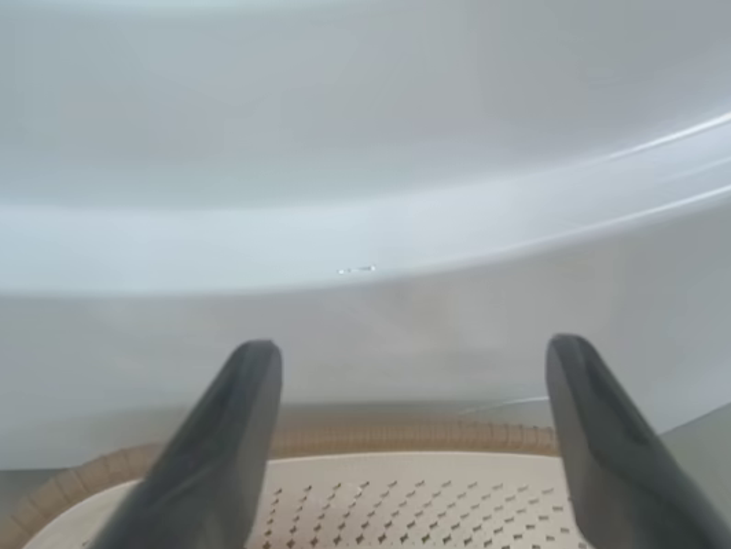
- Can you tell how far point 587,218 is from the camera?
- Along the camera's viewing axis, point 587,218 is 6.6 in out.
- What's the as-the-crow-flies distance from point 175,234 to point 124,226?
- Point 175,234 and point 124,226 sit about 0.5 in from each other.
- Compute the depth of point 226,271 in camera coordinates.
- The estimated depth of point 226,271 from the camera is 7.3 in.
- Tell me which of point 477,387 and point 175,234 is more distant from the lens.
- Between point 477,387 and point 175,234, the object deeper in the scene is point 477,387.
